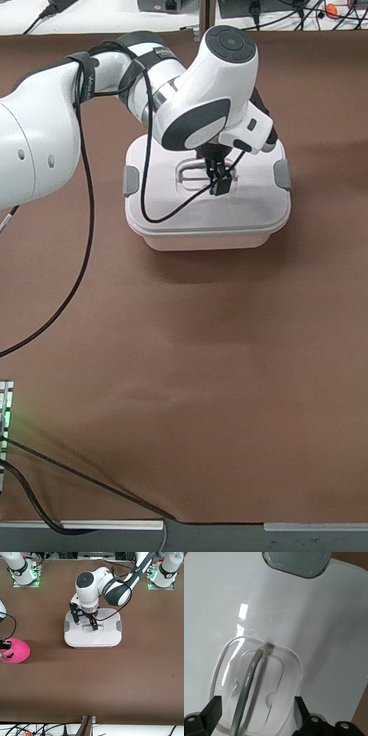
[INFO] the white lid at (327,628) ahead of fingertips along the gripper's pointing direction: 48 mm.
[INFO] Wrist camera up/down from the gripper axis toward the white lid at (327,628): Up.
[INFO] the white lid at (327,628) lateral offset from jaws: Right 94 mm.
